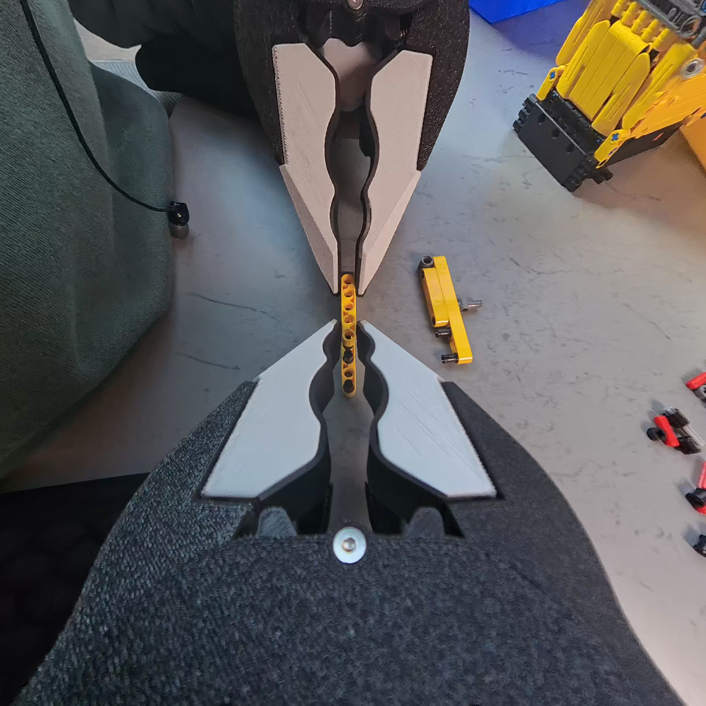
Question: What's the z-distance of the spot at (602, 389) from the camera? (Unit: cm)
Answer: Roughly 17.1 cm from the viewpoint.

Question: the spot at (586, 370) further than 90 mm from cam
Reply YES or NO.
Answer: YES

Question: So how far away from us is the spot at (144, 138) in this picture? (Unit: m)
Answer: It's roughly 0.193 m from the lens.

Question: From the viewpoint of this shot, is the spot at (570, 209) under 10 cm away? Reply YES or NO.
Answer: NO

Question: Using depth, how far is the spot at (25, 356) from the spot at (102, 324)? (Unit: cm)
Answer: Looks like 3.5 cm.

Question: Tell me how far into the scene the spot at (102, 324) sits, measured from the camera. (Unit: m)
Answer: About 0.142 m.

